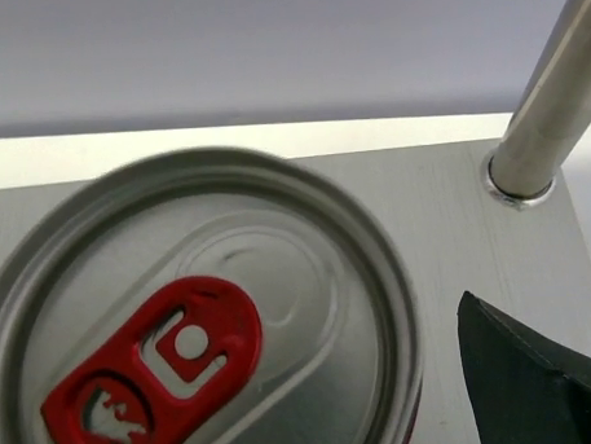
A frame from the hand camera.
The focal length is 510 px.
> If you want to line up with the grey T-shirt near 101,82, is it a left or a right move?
can't see any grey T-shirt
